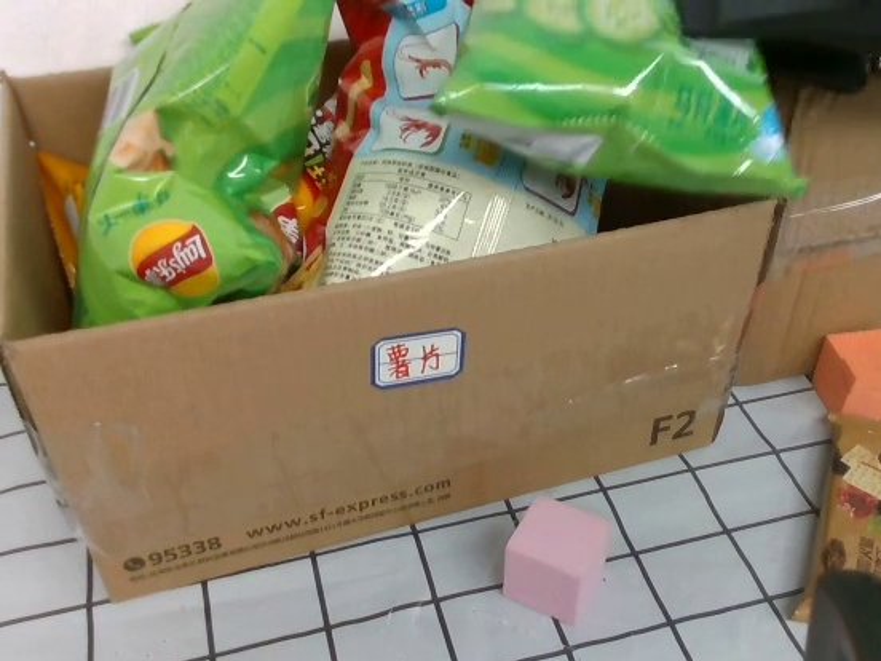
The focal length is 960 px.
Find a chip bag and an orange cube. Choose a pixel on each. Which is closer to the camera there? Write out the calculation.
Chip bag: at (594, 87), depth ≈ 34.1 cm
Orange cube: at (864, 376), depth ≈ 50.8 cm
Depths: 34.1 < 50.8
Closer to the camera: chip bag
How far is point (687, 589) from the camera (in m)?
0.446
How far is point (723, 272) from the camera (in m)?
0.415
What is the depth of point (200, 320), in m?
0.339
